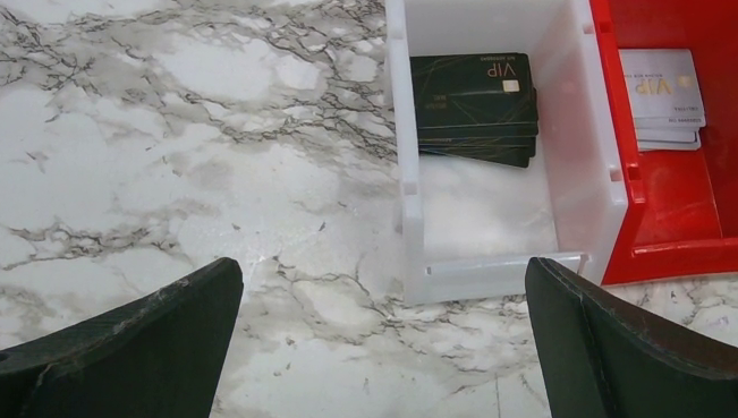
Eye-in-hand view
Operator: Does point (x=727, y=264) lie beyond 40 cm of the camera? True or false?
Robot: false
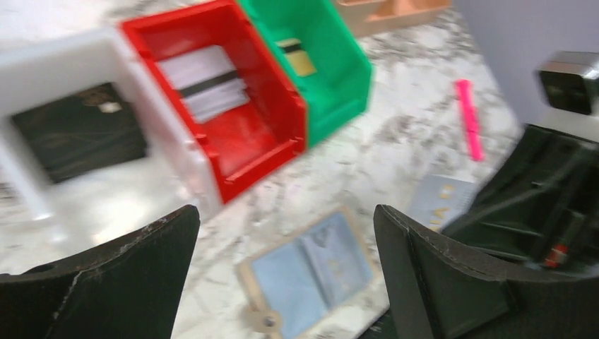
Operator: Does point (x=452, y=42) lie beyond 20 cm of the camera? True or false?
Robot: true
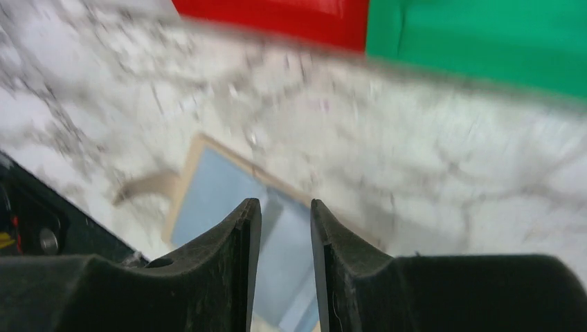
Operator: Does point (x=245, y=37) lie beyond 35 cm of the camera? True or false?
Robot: false
